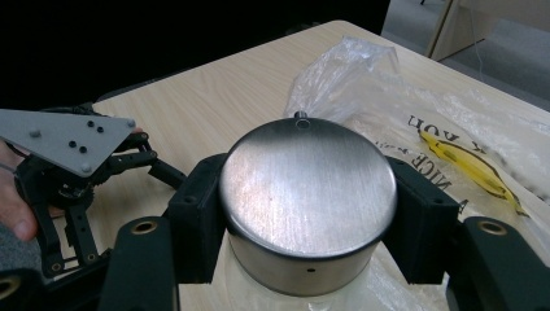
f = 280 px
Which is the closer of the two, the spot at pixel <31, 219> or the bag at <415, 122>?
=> The spot at pixel <31, 219>.
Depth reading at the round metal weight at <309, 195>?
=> Approximately 0.073 m.
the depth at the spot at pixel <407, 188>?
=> Approximately 0.077 m.
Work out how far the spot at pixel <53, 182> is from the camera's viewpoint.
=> Approximately 0.218 m.
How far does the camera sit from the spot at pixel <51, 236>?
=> Approximately 0.204 m.
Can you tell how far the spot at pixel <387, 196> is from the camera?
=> Approximately 0.074 m.
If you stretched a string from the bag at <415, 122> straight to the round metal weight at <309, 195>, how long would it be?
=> Approximately 0.301 m.
